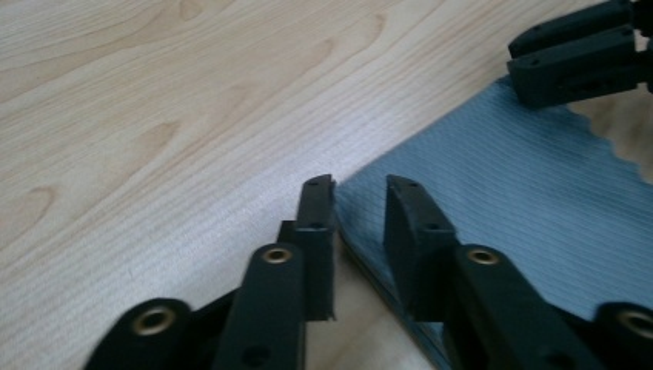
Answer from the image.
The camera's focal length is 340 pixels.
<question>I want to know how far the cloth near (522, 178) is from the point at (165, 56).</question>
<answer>A straight line from the cloth near (522, 178) to the point at (165, 56) would be 16.8 cm long.</answer>
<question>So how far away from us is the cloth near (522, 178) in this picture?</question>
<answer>The range from the camera to the cloth near (522, 178) is 13.9 cm.</answer>
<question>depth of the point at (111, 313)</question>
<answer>The point at (111, 313) lies at roughly 10.9 cm from the camera.</answer>
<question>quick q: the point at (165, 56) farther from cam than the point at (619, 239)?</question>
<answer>yep</answer>
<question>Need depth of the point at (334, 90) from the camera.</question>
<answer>From the lens, the point at (334, 90) is about 15.3 cm away.</answer>
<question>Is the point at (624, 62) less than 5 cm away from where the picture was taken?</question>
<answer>nope</answer>
